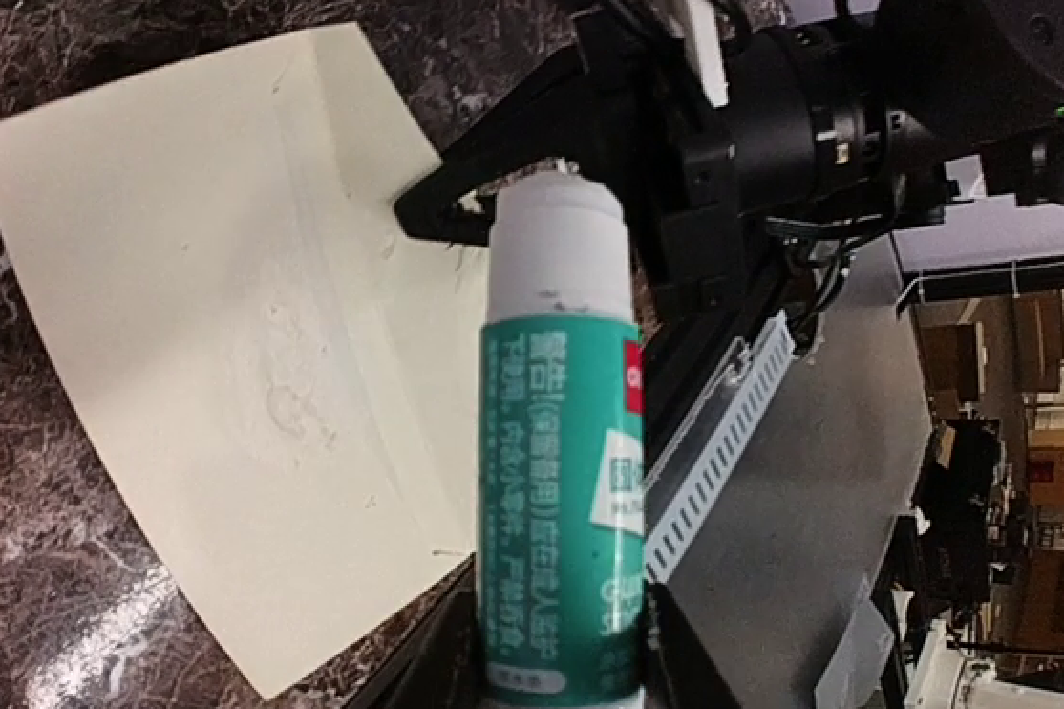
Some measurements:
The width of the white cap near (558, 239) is 1.9 centimeters.
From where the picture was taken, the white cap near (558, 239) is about 8.9 centimeters away.
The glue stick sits 7.5 centimeters from the camera.
